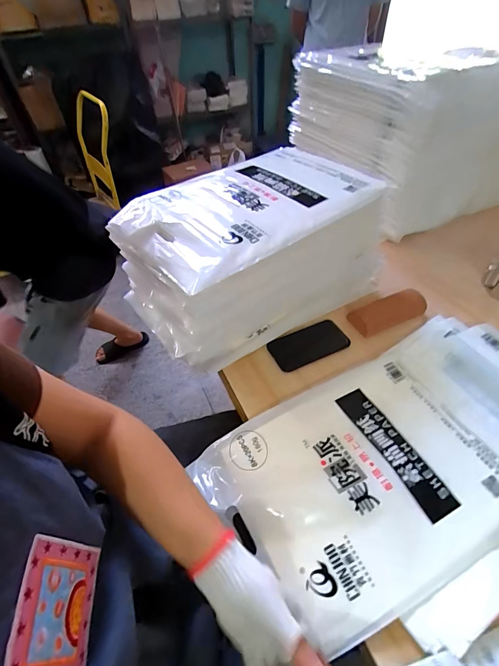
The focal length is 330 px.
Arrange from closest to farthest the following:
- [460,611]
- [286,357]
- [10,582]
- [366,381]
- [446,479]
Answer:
[10,582] → [460,611] → [446,479] → [366,381] → [286,357]

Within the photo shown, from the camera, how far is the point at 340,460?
1.568 ft

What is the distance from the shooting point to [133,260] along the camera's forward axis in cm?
62.5

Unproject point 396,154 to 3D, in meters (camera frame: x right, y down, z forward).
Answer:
(0.325, -0.394, 0.739)

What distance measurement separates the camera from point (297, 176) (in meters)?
0.649

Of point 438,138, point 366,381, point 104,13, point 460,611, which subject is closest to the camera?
point 460,611

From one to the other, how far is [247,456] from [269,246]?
31.4 centimetres

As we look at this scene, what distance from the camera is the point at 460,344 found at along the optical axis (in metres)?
0.619

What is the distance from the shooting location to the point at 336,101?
2.659ft

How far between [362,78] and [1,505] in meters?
0.920

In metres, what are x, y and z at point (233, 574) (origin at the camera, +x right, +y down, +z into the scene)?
(-0.015, 0.234, 0.323)

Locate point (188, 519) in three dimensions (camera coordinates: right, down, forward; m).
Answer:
(-0.065, 0.198, 0.355)

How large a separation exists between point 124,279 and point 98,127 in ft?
2.843

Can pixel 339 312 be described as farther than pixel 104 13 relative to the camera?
No

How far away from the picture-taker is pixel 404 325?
2.225 ft

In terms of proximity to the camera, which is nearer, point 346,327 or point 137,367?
point 346,327

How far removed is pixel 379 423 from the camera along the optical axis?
1.686 ft

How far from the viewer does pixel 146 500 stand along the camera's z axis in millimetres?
368

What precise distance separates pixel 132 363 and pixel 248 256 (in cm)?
129.5

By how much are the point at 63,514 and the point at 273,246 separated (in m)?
0.403

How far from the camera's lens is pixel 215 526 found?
350 mm

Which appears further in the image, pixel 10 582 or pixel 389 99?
pixel 389 99

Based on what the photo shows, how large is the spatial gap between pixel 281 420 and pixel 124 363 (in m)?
1.264
